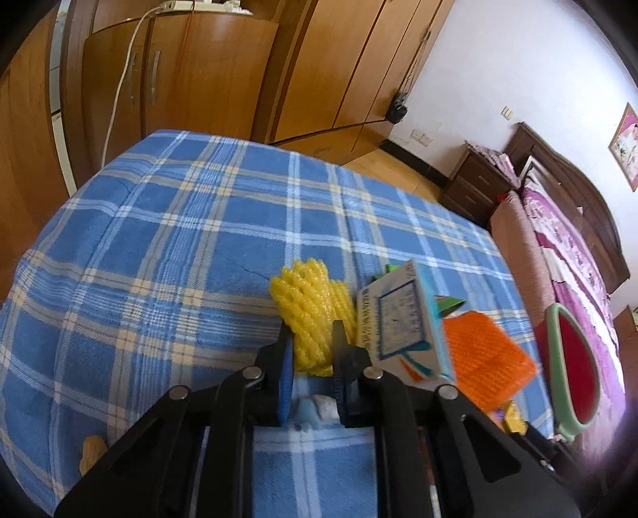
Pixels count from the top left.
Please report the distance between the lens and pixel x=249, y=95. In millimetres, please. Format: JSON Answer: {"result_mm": 575}
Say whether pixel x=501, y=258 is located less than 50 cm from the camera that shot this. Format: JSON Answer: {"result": true}
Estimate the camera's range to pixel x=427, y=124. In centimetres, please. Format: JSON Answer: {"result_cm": 166.3}
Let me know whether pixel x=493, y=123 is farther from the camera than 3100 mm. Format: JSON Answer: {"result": false}
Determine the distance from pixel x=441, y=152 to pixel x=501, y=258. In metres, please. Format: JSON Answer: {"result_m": 1.863}
